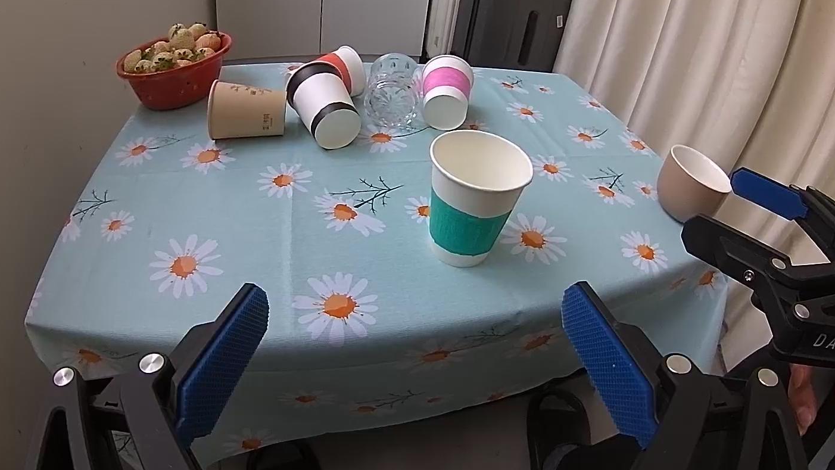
1. What width must the gripper clear to close on the black-banded white cup at [318, 93]?
6.0 cm
2. Depth of the tan cup at [691, 182] from the viewer?
33.8 cm
